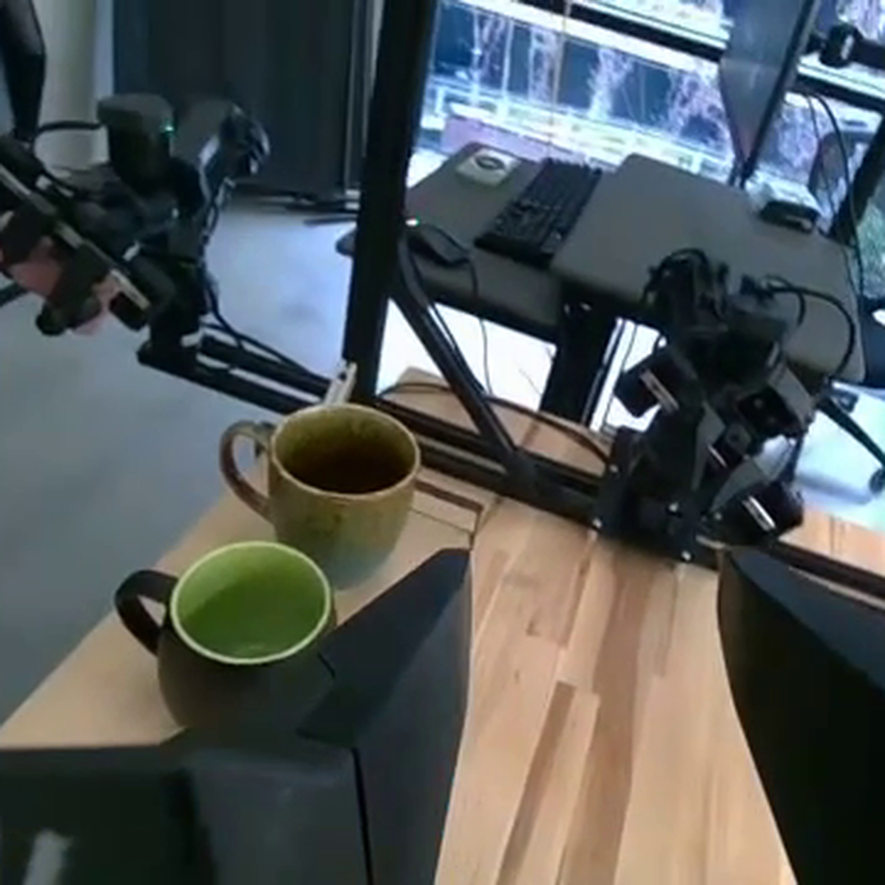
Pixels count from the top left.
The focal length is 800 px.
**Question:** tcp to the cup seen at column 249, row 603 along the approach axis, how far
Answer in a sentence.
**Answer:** Ignoring sideways offset, the cup seen at column 249, row 603 is ahead of the fingertips along the tool axis by 33.2cm.

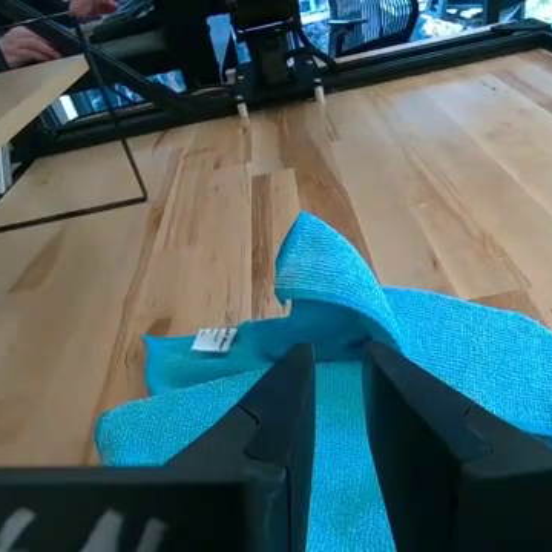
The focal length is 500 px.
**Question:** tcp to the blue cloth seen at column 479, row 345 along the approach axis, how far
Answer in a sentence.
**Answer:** Ignoring sideways offset, the blue cloth seen at column 479, row 345 is ahead of the fingertips along the tool axis by 11.4cm.

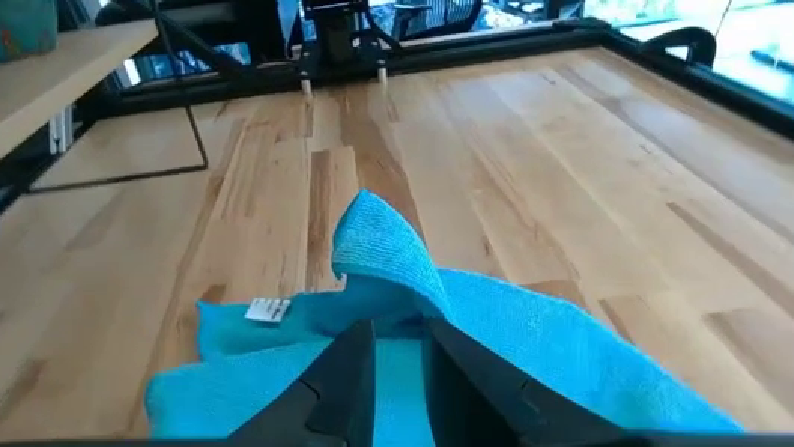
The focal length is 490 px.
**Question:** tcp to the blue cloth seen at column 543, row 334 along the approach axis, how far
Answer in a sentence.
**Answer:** Ignoring sideways offset, the blue cloth seen at column 543, row 334 is ahead of the fingertips along the tool axis by 11.1cm.

